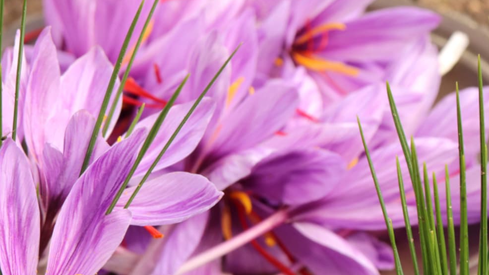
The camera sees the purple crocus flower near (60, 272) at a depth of 29 cm.
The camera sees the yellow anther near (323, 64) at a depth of 40 cm.
